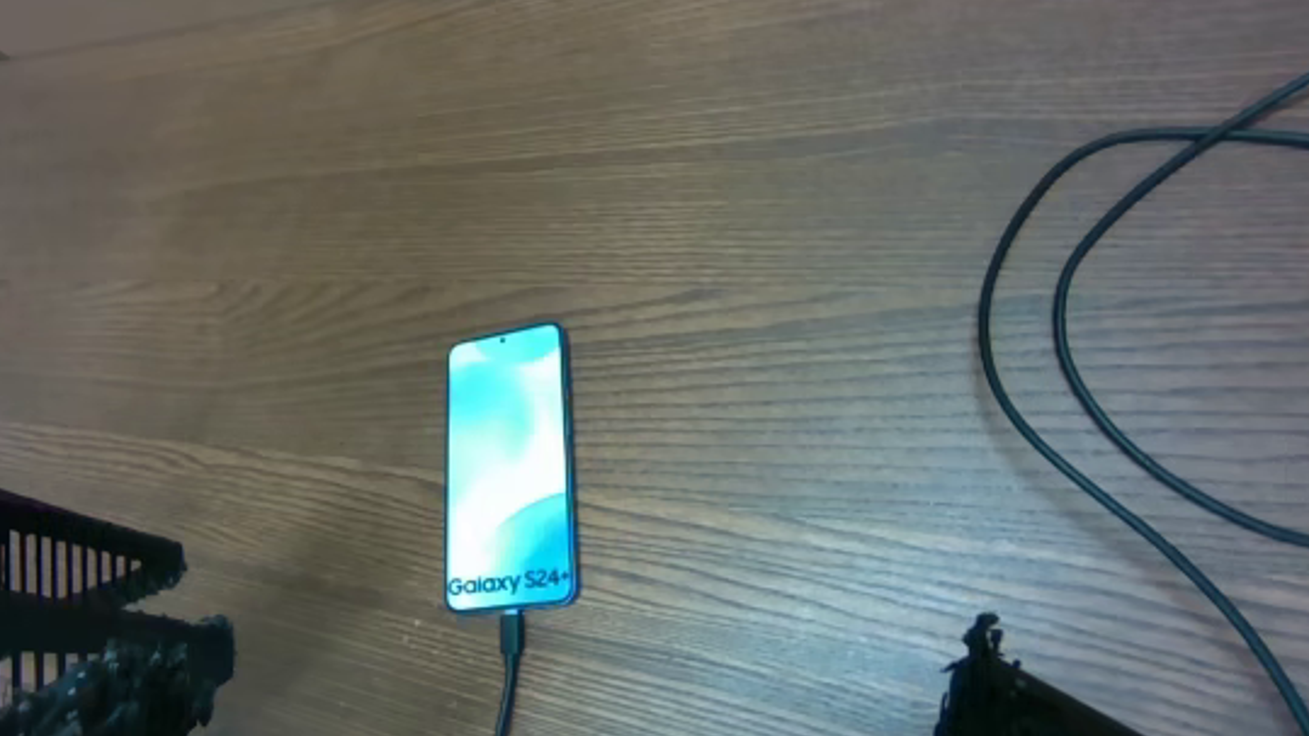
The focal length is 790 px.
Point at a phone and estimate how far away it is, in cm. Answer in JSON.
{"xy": [511, 523], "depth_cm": 42.4}
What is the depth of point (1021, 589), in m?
0.334
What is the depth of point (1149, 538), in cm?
32.1
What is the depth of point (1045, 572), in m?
0.333
